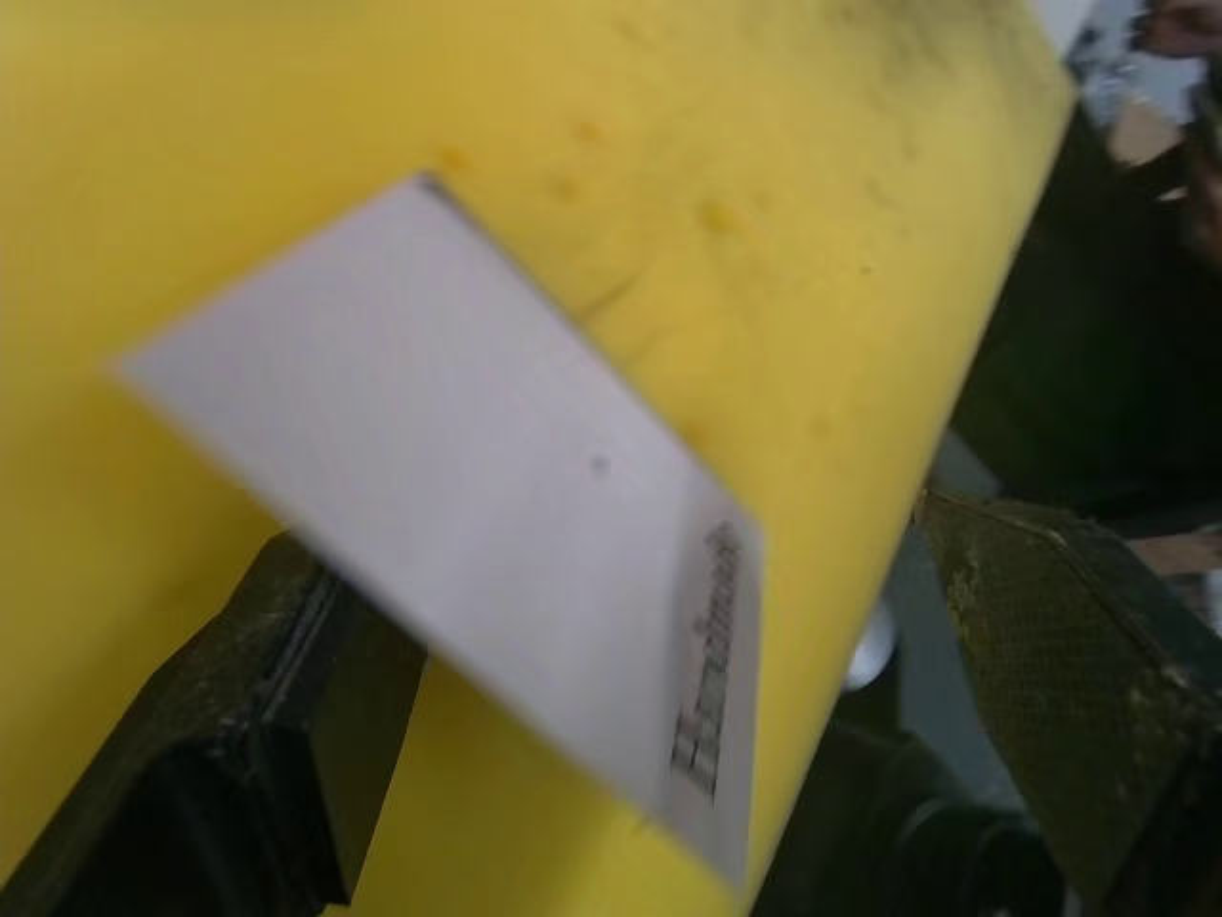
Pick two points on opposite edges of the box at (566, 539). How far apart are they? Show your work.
Real size: about 8.2 cm
Opposite edges: (263, 266), (755, 710)
Apparent size = sqrt((755 - 263)^2 + (710 - 266)^2) = 663 px
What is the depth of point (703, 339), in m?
0.155
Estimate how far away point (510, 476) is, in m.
0.085
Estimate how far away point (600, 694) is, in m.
0.080
